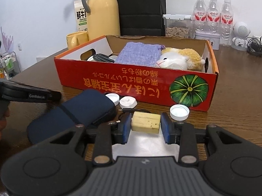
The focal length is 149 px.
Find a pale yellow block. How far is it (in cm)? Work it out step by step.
Position in the image: (145, 122)
Endpoints: (144, 133), (147, 112)
Apparent size = sqrt((147 - 144)^2 + (133 - 112)^2) = 21 px
Real size: about 2.1 cm
Distance from the camera = focal length * real size / apparent size = 149 * 2.1 / 21 = 14.9 cm
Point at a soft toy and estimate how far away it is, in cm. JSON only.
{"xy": [177, 60], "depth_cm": 26.8}
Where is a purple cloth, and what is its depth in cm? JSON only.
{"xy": [139, 55], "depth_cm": 32.5}
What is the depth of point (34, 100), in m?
0.165
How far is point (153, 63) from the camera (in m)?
0.314
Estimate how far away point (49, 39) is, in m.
0.981
